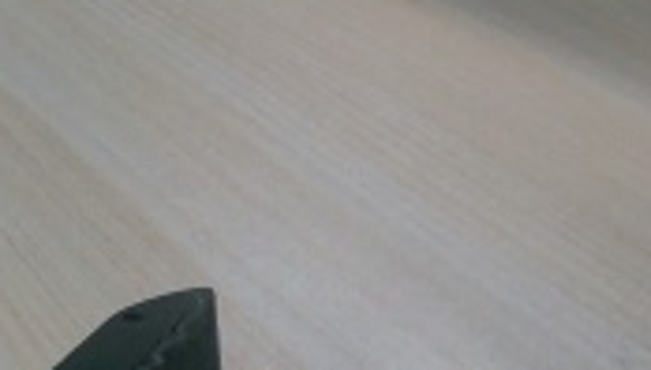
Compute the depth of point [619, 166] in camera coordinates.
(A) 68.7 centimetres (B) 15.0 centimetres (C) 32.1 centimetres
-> B
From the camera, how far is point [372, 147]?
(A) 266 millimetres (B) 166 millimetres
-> B
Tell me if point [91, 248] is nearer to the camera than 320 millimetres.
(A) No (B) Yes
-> B
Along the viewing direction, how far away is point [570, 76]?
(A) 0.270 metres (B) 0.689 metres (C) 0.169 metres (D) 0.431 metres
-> C
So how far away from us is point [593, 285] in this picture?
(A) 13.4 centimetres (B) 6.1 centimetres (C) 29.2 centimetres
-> A
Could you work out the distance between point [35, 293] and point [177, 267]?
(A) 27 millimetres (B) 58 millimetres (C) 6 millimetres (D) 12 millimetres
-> A
